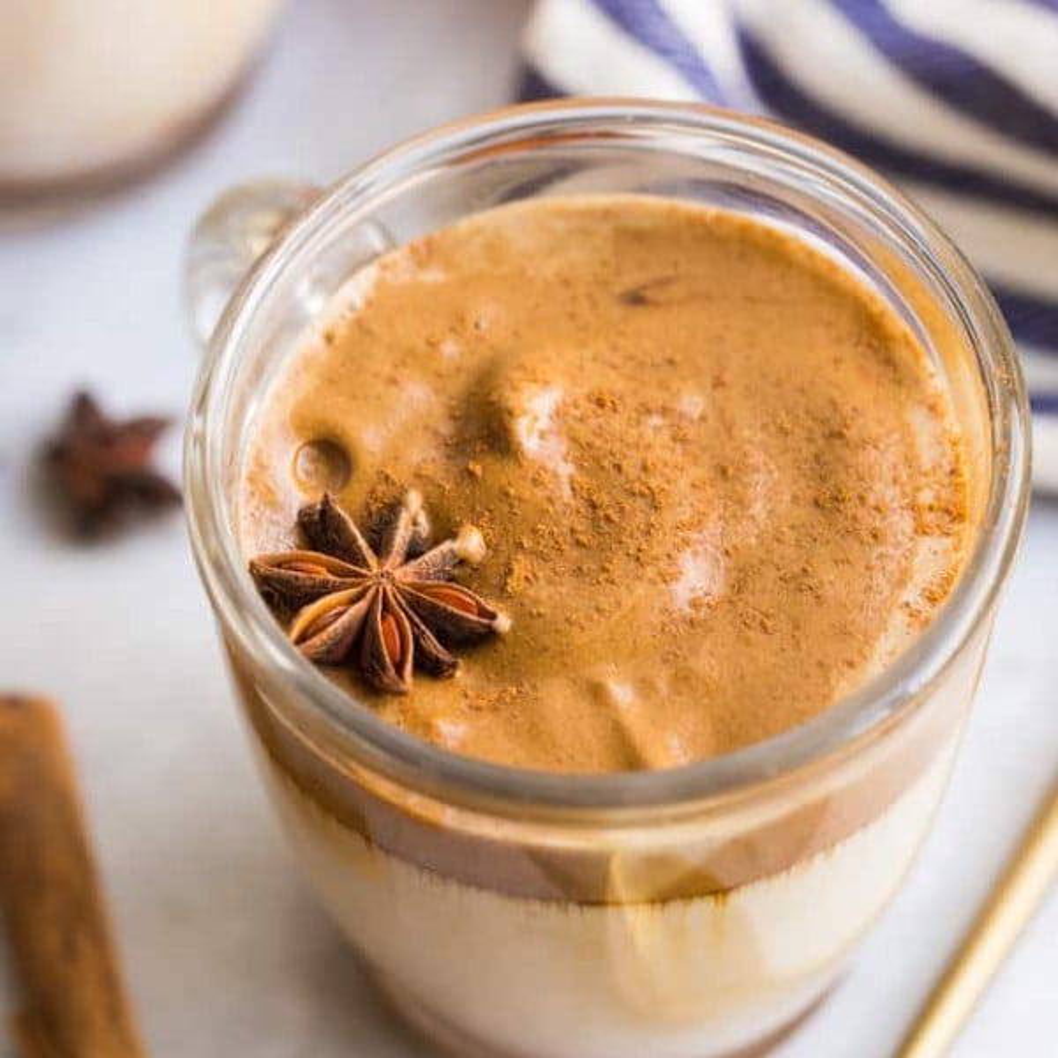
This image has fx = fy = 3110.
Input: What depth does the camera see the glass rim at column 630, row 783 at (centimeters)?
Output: 28.3 cm
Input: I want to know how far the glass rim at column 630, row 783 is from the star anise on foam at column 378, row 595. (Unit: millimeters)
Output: 43 mm
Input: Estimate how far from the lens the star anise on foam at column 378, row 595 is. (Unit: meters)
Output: 0.315 m
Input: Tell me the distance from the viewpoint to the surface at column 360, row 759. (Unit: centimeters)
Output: 29.4 cm
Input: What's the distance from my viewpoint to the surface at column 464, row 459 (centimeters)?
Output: 32.2 cm
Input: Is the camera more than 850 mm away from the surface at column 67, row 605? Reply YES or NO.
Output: NO
